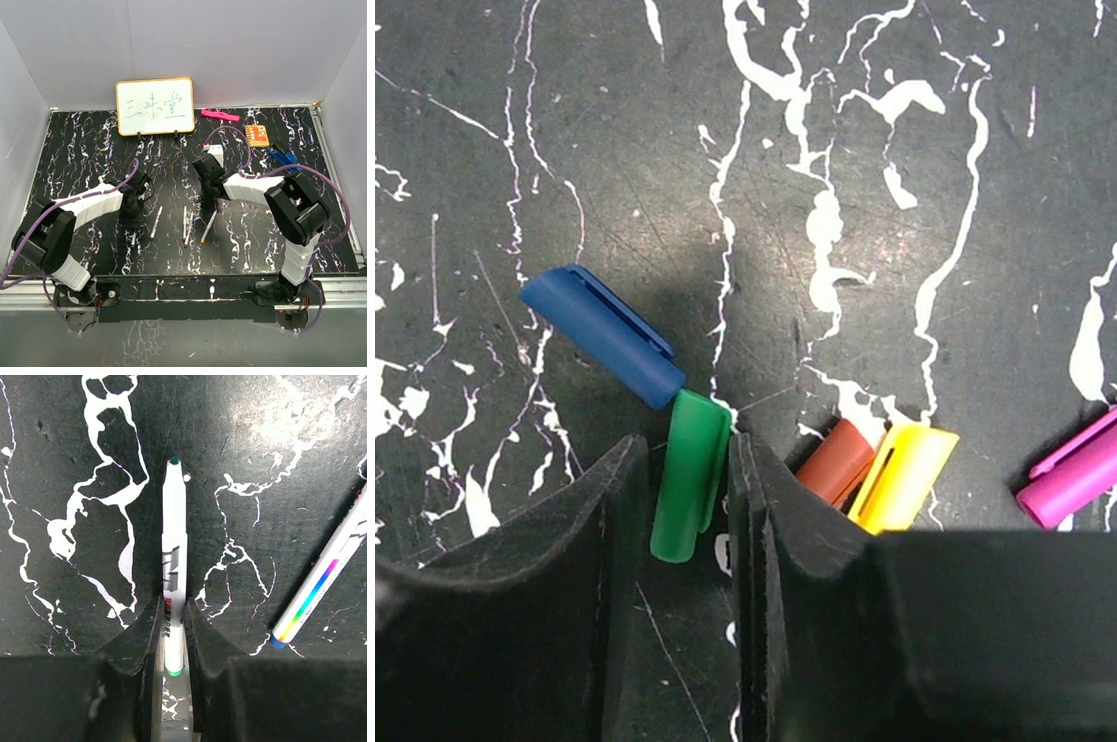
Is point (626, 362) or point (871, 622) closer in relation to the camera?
point (871, 622)

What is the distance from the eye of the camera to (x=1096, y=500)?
16.1cm

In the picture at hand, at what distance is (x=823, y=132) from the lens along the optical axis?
0.14 meters

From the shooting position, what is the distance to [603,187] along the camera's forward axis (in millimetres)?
143

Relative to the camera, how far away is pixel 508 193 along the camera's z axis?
141 mm

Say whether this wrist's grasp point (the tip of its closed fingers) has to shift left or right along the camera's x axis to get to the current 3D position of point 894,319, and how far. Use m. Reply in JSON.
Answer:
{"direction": "right", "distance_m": 0.051}

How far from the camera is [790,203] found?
14.6 centimetres

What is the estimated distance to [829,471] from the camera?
0.476 feet

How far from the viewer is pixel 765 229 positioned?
0.480 ft

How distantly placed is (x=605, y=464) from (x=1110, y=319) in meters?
0.13

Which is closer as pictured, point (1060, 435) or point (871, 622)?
point (871, 622)

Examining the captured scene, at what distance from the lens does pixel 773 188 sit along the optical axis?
14.5cm

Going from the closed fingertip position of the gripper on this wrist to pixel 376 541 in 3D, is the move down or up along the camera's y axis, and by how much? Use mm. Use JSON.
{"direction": "down", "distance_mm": 26}

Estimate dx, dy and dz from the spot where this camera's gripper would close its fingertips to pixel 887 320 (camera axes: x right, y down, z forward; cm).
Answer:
(4.9, -3.0, 0.2)

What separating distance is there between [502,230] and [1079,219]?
0.458ft

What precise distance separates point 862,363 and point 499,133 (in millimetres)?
103

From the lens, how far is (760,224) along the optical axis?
146mm

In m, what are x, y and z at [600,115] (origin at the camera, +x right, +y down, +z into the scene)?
(-0.034, -0.060, 0.140)

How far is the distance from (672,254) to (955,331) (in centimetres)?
7.2

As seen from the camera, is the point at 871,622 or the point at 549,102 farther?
the point at 549,102

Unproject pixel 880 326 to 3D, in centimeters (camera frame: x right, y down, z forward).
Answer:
(3.3, -1.1, 15.1)

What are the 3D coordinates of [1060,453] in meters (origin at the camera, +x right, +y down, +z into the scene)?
(0.079, 0.021, 0.154)

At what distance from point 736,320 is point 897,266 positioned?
4.1 centimetres

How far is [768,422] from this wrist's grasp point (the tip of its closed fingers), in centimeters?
2.1

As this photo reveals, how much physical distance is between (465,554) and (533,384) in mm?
79
